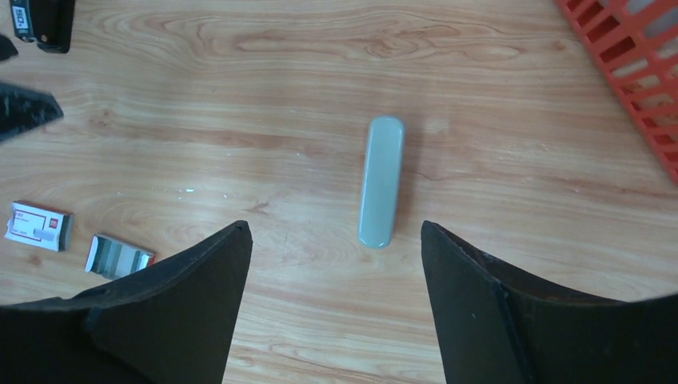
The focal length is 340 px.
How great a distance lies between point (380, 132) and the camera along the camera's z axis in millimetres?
257

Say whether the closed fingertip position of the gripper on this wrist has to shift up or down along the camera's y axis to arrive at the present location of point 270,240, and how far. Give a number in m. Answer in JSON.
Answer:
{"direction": "down", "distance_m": 0.029}

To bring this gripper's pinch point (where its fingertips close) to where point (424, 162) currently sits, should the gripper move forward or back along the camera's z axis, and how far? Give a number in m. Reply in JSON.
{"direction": "forward", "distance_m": 0.150}

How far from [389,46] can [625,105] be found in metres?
0.190

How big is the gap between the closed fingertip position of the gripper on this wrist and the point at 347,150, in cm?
17.2

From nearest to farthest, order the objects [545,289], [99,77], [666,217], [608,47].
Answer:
[545,289], [608,47], [666,217], [99,77]

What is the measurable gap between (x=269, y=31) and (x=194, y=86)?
9.2cm

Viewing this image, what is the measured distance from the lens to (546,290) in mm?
75

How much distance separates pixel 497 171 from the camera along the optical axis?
0.289 m

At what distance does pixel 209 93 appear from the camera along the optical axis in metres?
0.335

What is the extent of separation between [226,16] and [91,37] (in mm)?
154

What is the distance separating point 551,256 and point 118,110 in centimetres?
43.1

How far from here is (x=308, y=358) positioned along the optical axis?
12.38 inches

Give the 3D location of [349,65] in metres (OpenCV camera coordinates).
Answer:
(0.013, -0.114, 0.312)

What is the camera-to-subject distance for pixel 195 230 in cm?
33.5

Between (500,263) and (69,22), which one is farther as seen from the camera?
(69,22)

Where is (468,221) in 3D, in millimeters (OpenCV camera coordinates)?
(114, 27, 292)

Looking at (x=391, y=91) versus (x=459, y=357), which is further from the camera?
(x=391, y=91)

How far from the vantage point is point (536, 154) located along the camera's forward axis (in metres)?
0.284

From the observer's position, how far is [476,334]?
8.9cm

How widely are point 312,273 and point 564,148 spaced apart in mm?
240

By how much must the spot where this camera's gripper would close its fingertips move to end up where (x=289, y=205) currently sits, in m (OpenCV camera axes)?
(-0.037, -0.004, 0.170)

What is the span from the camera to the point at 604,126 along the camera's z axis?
0.275 meters

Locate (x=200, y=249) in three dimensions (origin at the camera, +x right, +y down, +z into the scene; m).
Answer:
(-0.043, 0.019, 0.109)

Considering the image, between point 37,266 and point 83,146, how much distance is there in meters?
0.140

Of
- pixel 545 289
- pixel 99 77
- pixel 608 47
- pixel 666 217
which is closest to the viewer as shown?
pixel 545 289

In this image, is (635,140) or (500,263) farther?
(635,140)
